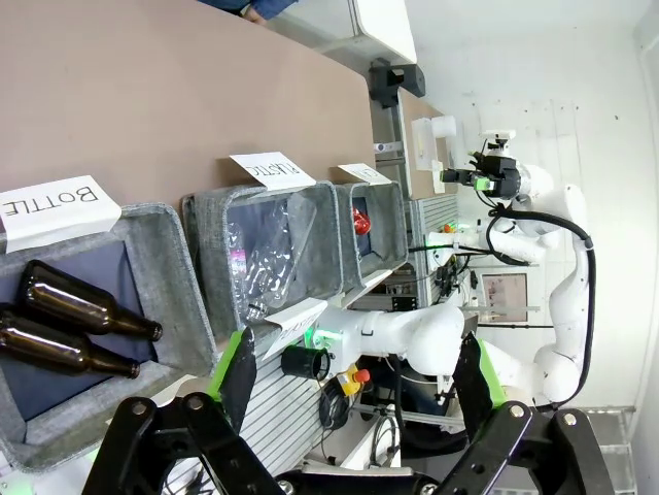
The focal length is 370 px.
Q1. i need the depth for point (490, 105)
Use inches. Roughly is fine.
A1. 116

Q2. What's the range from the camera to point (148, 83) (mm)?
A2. 460

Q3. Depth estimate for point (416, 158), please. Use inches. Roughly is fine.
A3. 77

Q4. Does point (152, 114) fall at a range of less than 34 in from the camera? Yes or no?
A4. yes

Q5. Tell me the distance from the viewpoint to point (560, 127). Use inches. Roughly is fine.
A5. 104

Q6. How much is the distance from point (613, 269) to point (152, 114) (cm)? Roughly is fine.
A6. 351

